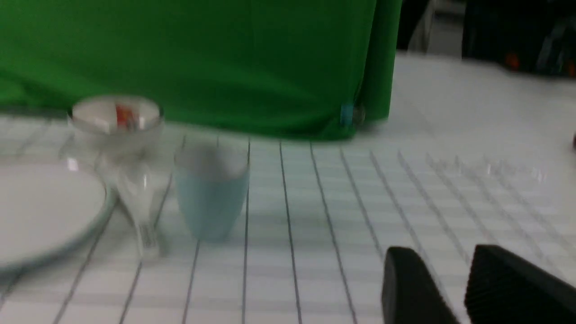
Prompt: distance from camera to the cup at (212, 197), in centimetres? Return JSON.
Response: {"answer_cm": 37.9}

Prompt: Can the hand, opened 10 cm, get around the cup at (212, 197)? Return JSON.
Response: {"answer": true}

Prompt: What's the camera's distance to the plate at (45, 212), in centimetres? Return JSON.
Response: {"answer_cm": 41.3}

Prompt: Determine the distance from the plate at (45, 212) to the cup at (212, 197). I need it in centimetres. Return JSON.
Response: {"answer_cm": 17.8}

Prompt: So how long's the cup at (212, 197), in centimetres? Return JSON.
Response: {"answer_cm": 10.1}

